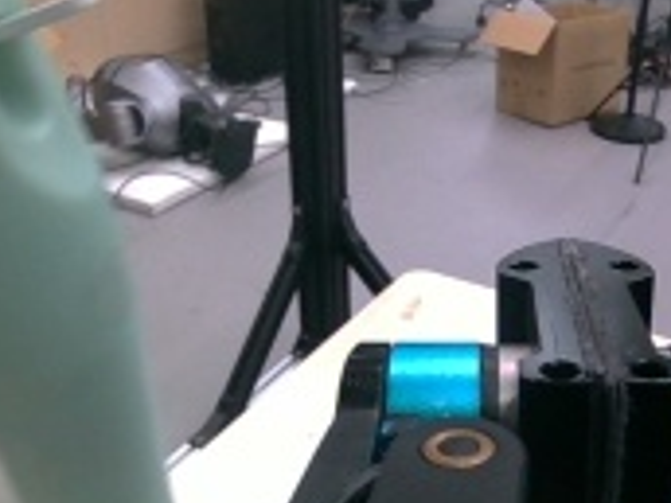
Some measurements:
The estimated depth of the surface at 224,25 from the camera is 3.28 m.
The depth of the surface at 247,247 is 2.24 m.
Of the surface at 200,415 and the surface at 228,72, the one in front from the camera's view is the surface at 200,415.
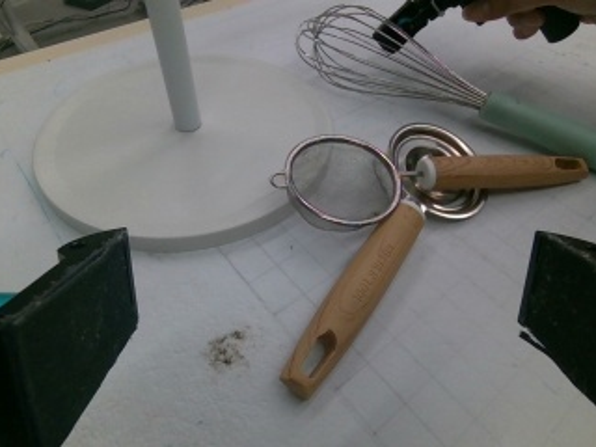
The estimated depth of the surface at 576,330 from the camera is 0.08 m.
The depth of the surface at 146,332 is 0.20 m.
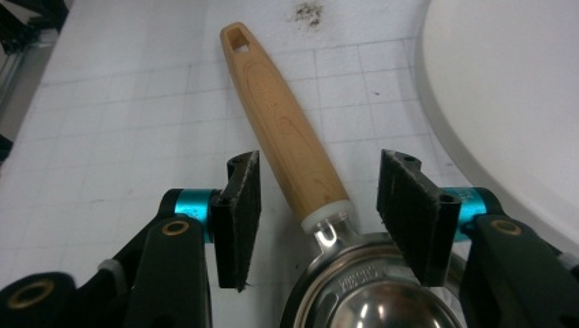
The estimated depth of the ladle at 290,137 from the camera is 0.12 m.
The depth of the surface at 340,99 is 0.15 m.
